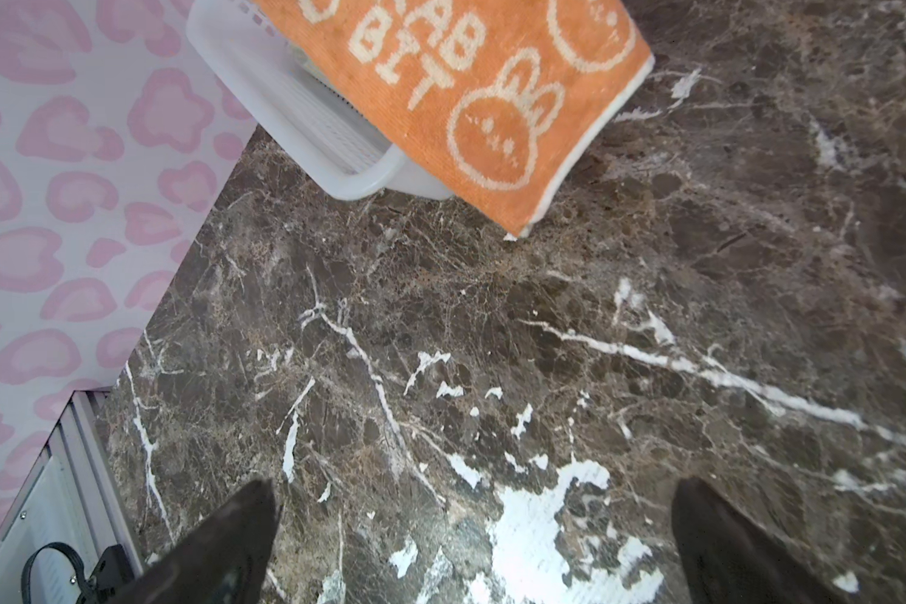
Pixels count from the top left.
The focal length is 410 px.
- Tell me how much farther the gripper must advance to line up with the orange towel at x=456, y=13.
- roughly 16.2 cm
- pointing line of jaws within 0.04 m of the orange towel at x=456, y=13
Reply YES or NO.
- NO
